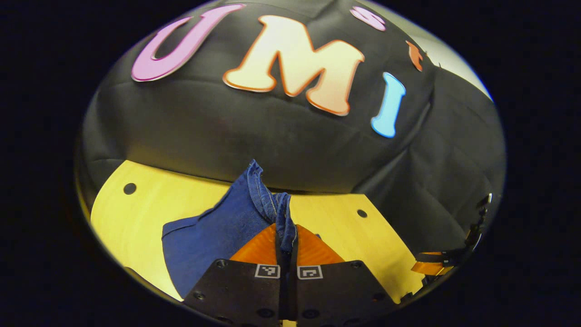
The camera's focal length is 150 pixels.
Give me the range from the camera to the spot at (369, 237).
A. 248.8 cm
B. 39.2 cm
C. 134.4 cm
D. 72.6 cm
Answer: B
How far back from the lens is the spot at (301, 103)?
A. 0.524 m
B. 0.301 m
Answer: B
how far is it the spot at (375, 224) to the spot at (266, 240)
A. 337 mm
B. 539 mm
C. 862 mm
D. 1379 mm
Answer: B
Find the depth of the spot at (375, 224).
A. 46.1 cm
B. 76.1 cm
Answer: A
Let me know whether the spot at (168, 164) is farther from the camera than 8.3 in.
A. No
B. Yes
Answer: B
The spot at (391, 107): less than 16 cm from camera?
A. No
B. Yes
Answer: A
